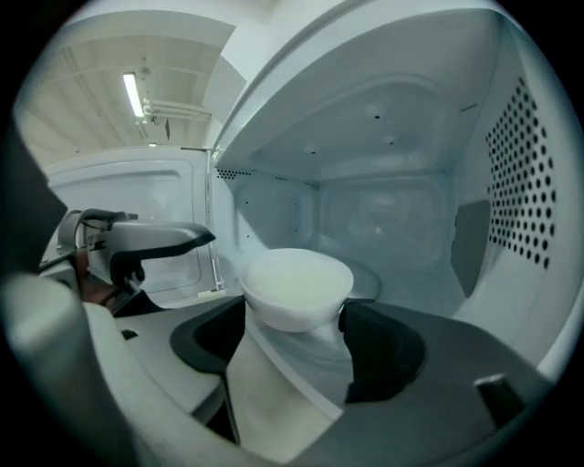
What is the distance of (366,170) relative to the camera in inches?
8.78

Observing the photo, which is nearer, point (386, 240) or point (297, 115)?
point (297, 115)

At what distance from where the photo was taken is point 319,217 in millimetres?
352

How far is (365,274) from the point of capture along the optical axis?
200mm

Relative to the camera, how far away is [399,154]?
0.154m

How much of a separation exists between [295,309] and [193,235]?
0.253ft

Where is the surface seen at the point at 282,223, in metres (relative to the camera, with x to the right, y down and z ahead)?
(-0.023, -0.015, 0.302)

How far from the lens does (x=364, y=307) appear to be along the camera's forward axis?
0.216ft

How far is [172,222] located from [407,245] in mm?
384

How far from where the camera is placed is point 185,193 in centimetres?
16.6

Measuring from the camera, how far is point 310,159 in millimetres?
207

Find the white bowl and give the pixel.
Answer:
(297, 286)

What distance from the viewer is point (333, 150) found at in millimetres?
176

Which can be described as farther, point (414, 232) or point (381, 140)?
point (414, 232)

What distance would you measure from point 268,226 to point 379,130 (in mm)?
238

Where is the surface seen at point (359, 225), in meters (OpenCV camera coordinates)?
(0.144, -0.011, 0.278)

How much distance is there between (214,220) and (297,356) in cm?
19.8

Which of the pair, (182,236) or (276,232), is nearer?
(182,236)
